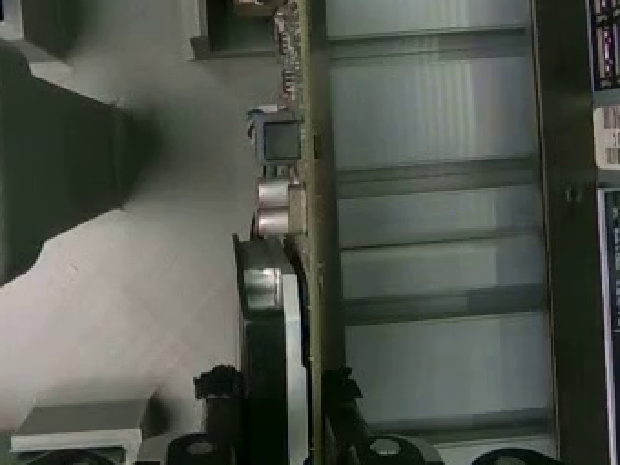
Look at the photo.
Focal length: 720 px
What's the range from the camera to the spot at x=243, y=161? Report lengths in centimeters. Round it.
21 centimeters.

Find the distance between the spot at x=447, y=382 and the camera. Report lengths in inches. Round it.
9 inches.

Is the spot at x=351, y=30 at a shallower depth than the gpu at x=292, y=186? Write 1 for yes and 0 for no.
0

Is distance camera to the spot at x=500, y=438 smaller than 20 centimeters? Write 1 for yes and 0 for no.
0

